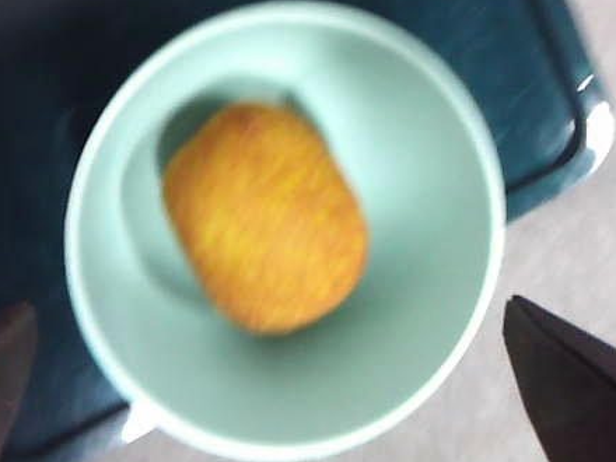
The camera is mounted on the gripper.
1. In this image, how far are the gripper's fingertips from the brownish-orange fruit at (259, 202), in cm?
6.4 cm
